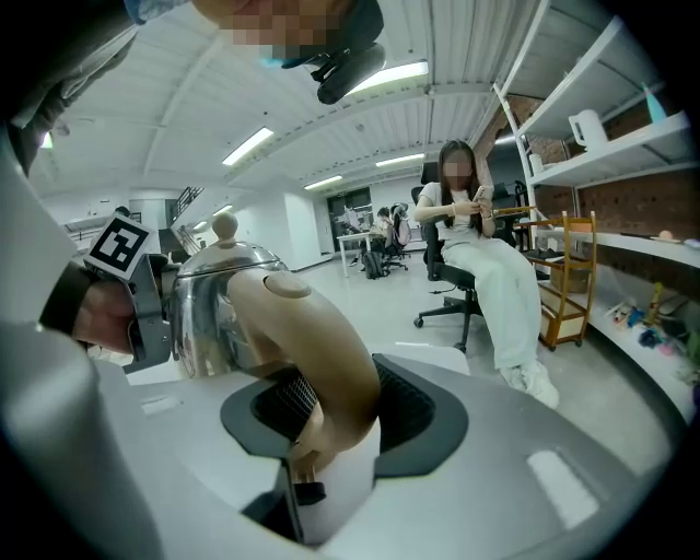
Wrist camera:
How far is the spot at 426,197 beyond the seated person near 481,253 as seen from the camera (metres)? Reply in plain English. Close to 0.21 m.
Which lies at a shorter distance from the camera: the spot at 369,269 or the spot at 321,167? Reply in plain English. It looks like the spot at 369,269 is nearer.
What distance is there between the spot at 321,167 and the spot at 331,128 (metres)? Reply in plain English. About 1.65 m apart.
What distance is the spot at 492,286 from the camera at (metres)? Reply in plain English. I'd estimate 0.53 m.
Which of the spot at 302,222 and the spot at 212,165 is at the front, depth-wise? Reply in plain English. I'd say the spot at 212,165.
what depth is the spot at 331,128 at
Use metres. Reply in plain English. 2.42 m from the camera.
